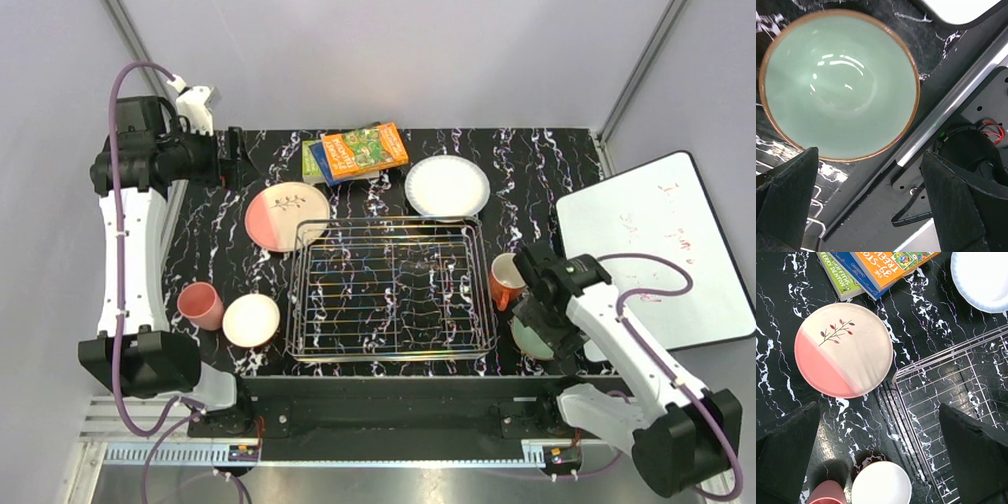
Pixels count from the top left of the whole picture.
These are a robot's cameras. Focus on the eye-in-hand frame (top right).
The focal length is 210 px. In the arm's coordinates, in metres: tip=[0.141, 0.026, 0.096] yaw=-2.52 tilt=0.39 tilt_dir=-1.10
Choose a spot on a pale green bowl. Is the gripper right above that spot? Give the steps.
Pale green bowl: at (840, 84)
Where the gripper would land: (865, 121)
Error right in the picture: about -0.024 m
Error up in the picture: about 0.030 m
Picture right, in the arm's axes = (cos(yaw), sin(yaw)) = (cos(-2.52), sin(-2.52)) = (-0.813, -0.582)
Picture up, in the arm's axes = (-sin(yaw), cos(yaw)) = (0.582, -0.813)
Move = error right * picture right + error up * picture up = -0.024 * (-0.813, -0.582) + 0.030 * (0.582, -0.813) = (0.037, -0.010) m
New position = tip + move = (0.141, 0.026) + (0.037, -0.010) = (0.178, 0.016) m
Distance to move = sqrt(0.037^2 + (-0.010)^2) = 0.038 m
Lined up (within 0.02 m)? 0.038 >= 0.02, so no
